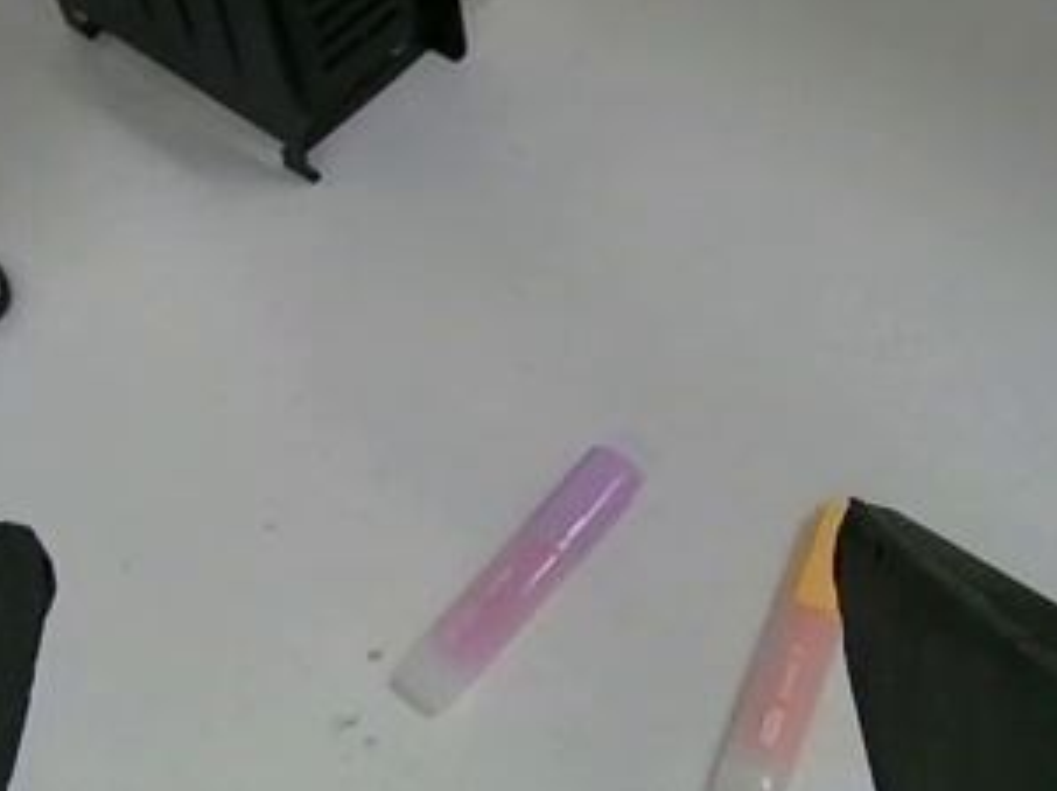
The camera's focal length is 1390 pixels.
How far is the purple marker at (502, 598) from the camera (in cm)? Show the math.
True size ≈ 12.4 cm
Edge pixels: (409, 703), (626, 460)
Apparent size = √((626 − 409)² + (703 − 460)²) = 326 px
Depth = focal length × true size / apparent size = 1390 × 12.4 / 326 = 52.9 cm
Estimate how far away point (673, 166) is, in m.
0.629
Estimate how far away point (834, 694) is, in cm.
48.2
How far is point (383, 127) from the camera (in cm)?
65.9
